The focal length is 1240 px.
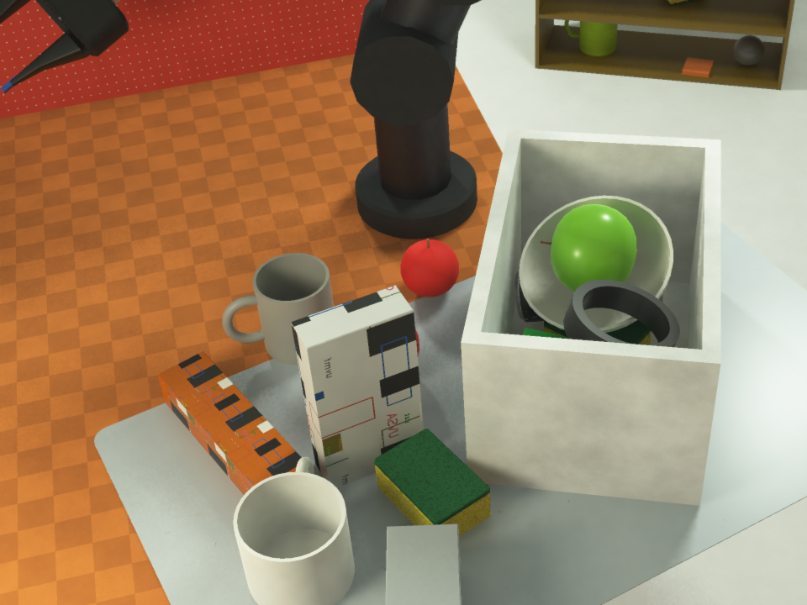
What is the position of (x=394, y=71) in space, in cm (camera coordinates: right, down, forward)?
(-0.9, -22.8, 122.6)

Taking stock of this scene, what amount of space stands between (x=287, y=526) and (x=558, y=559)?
0.754ft

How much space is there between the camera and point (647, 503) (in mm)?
1064

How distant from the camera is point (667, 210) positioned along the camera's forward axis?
121.1 cm

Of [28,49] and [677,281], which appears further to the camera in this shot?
[28,49]

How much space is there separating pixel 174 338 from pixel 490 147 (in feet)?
1.493

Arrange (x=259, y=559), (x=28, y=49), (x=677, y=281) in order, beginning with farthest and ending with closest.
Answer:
(x=28, y=49) > (x=677, y=281) > (x=259, y=559)

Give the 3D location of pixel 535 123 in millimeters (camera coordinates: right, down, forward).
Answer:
(286, -388, 2699)

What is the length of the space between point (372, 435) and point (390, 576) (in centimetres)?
15.9

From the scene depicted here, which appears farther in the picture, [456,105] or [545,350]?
[456,105]

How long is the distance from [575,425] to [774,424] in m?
0.218

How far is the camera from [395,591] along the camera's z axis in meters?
0.938

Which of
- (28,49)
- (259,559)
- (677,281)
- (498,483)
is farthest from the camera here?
(28,49)

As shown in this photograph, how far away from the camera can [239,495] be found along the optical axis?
1101 millimetres

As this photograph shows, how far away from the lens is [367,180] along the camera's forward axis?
1384mm

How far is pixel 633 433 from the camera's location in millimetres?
1014

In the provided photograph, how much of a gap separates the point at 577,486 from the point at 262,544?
274mm

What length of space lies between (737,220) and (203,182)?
4.239 feet

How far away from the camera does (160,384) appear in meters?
1.175

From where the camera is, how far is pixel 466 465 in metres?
1.060

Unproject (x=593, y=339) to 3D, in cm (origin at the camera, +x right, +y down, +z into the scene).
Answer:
(15.3, 3.0, 100.4)

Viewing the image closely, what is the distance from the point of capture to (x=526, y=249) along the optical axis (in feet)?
3.771

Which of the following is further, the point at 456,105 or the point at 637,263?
the point at 456,105
